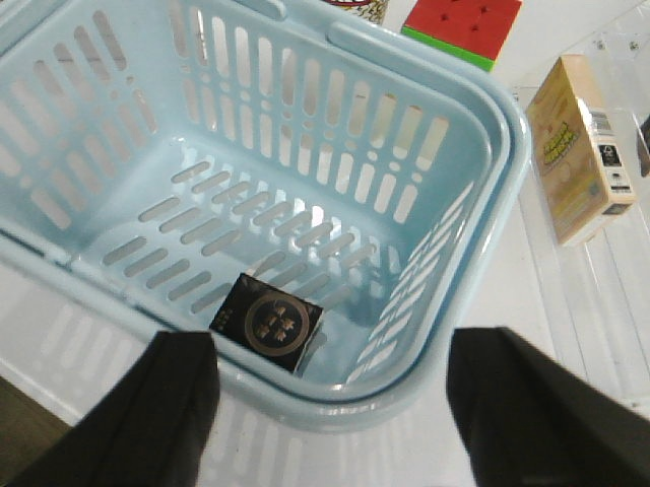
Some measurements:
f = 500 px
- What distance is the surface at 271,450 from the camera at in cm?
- 37.1 centimeters.
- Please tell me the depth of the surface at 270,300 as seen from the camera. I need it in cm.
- 38.6 centimeters.
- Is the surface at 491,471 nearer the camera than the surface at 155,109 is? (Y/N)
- Y.
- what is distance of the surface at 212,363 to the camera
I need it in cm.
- 10.9 centimeters.
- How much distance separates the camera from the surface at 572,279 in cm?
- 45.2 centimeters.
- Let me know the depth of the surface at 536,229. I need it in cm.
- 47.1 centimeters.
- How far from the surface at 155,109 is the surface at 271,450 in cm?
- 29.7 centimeters.
